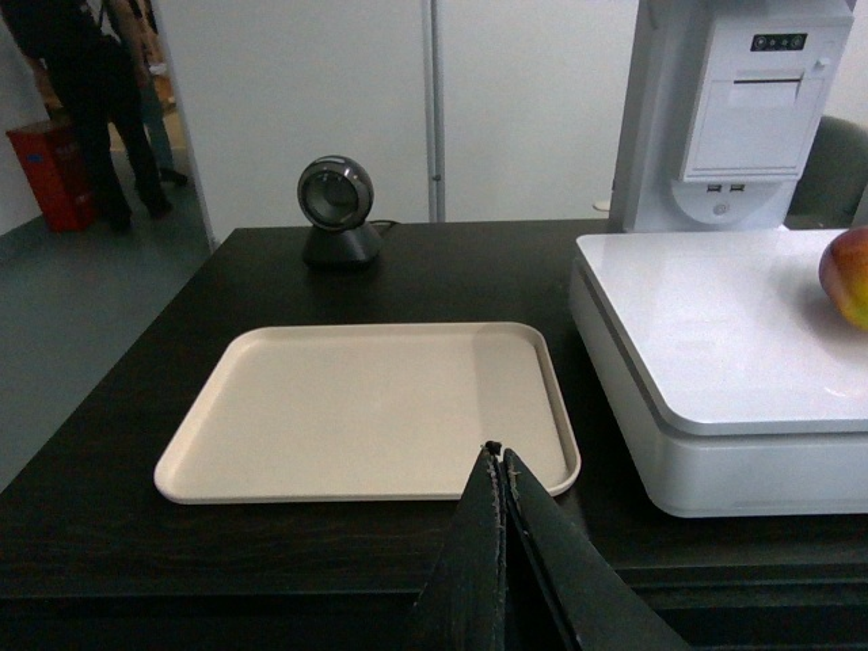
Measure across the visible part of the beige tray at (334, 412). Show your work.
Real size: about 30.5 cm
Opposite edges: (186, 416), (563, 408)
Size in the image = sqrt((563 - 186)^2 + (416 - 408)^2) = 377 px
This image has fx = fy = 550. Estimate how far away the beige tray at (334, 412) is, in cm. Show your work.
Distance from the camera = focal length * real size / size in the image = 550 * 30.5 / 377 = 44.5 cm
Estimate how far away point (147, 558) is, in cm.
34.6
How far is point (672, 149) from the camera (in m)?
0.563
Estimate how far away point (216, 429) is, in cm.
44.2
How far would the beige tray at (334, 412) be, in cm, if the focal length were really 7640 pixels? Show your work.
Distance from the camera = focal length * real size / size in the image = 7640 * 30.5 / 377 = 618.1 cm
